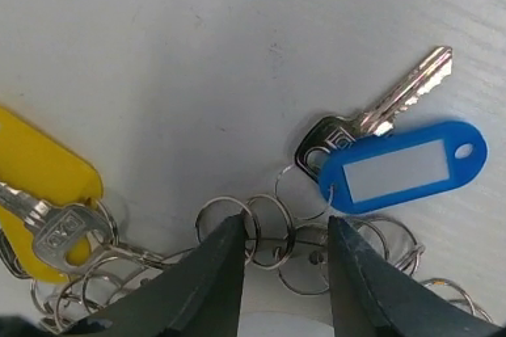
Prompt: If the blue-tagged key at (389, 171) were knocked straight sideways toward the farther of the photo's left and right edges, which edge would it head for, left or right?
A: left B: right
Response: A

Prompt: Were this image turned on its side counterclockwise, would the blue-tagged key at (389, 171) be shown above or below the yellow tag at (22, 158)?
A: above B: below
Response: A

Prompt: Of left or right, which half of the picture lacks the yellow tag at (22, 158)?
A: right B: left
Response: A

